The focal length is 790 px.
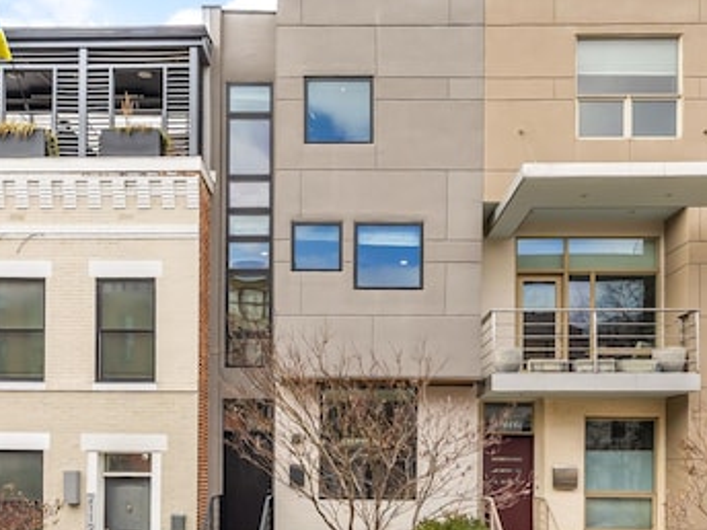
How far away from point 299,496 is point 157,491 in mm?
2383

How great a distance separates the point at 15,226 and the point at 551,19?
995 centimetres

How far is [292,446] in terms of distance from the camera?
1288 centimetres

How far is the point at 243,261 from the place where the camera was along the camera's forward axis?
47.6ft

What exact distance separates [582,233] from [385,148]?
4.05 metres

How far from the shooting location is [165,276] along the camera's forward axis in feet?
43.7

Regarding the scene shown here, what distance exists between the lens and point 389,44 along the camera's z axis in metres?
14.1

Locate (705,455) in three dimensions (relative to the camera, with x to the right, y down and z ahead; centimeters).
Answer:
(574, 310, 1274)

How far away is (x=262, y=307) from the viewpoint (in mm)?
14351

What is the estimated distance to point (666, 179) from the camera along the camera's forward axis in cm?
1203

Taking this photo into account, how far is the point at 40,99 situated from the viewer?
15419mm

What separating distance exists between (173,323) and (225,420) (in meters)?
2.18

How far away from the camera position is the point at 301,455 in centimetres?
1266

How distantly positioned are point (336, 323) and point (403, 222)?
2118 millimetres

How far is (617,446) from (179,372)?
7.95 m

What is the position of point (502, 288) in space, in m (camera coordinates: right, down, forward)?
(2.76, 0.45, 14.65)

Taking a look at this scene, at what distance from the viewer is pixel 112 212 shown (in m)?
13.4

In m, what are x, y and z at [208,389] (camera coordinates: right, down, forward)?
(-2.57, 2.21, 13.94)
